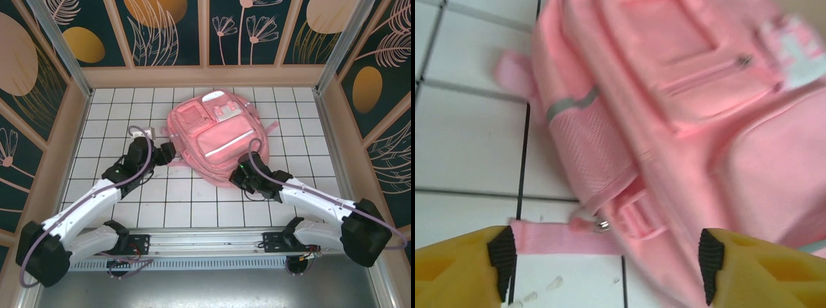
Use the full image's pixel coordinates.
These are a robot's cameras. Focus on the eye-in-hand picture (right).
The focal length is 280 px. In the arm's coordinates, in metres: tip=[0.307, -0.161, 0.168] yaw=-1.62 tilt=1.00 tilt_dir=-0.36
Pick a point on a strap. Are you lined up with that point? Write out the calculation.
Strap: at (565, 237)
Spot straight below the gripper: (519, 264)
Gap right in the picture ≈ 0.037 m
Gap up in the picture ≈ 0.023 m
Picture right, in the arm's axes = (cos(yaw), sin(yaw)) = (cos(-1.62), sin(-1.62)) = (-0.049, -0.999)
Picture up, in the arm's axes = (-sin(yaw), cos(yaw)) = (0.999, -0.049)
Move = gap right × picture right + gap up × picture up = 0.037 × (-0.049, -0.999) + 0.023 × (0.999, -0.049) = (0.021, -0.038) m
Goal = tip + move = (0.307, -0.161) + (0.021, -0.038) = (0.328, -0.199) m
Length of the move = √(0.021² + (-0.038)²) = 0.043 m
Lined up (within 0.02 m)? 0.043 ≥ 0.02, so no
